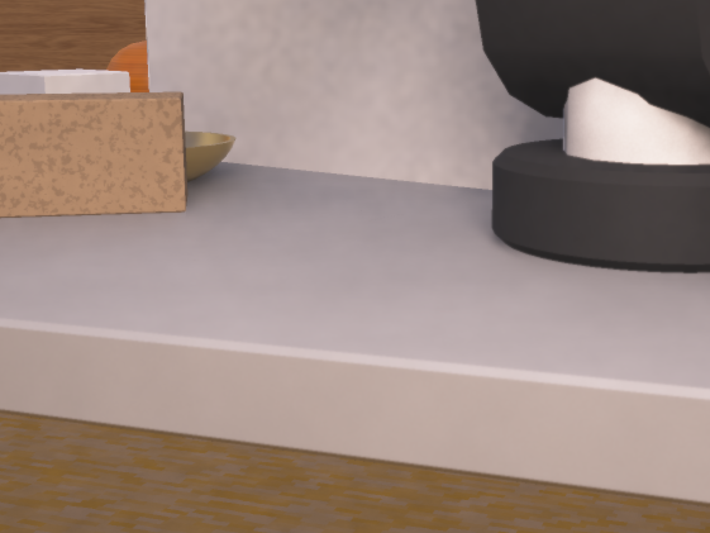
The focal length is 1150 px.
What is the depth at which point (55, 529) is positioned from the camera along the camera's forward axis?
1.61 metres

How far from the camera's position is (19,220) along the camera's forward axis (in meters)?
0.52

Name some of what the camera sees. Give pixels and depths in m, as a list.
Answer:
- box (39,155): 0.521 m

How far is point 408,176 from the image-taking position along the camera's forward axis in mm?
628

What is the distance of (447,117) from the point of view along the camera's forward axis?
1.979 ft

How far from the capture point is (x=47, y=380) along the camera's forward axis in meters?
0.34

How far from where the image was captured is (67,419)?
13.59 inches

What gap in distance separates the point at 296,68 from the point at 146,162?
16.8 cm

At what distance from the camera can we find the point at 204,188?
0.61m

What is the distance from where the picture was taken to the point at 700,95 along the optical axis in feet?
1.26

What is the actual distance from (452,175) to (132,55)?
0.36 metres

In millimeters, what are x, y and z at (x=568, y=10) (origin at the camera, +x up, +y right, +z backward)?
(93, 78, -412)

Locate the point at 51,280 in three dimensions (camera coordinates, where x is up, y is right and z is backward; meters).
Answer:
(-0.005, -0.104, -0.398)
